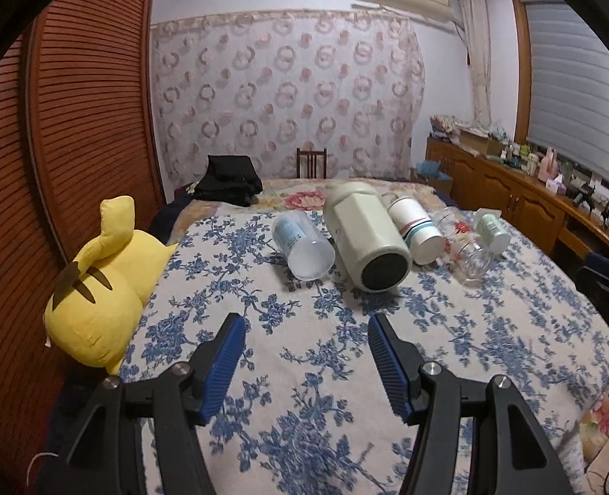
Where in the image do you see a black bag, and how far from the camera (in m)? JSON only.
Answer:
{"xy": [229, 176], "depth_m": 1.169}

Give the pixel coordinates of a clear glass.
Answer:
(465, 247)

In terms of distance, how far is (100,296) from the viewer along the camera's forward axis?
0.394m

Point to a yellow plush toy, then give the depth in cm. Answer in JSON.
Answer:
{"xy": [99, 293], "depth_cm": 39.8}

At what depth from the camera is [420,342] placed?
0.217 m

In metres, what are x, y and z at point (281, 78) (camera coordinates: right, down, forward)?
(-0.182, -1.335, 1.677)

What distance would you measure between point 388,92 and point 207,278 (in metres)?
2.146

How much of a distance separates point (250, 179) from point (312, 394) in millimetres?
1114

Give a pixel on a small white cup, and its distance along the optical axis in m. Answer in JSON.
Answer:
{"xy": [492, 229], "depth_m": 0.333}

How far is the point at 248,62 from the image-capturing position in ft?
5.151

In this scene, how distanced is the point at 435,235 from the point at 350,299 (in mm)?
141

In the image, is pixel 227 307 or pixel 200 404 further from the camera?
pixel 227 307

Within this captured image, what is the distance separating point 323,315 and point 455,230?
21.9cm

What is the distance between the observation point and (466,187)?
1592mm

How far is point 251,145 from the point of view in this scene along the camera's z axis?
1934 millimetres

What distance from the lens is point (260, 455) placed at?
133 mm

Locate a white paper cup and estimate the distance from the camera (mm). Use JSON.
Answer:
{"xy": [415, 231], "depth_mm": 310}

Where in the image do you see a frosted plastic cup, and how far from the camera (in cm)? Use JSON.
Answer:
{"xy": [304, 243], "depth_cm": 28.1}

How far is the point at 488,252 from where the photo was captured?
28.0 cm

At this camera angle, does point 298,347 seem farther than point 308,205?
No

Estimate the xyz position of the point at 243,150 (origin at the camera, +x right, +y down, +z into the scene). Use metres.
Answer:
(-0.504, -0.800, 1.950)

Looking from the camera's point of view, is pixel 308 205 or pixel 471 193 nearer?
pixel 308 205

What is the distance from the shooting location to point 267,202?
1198mm
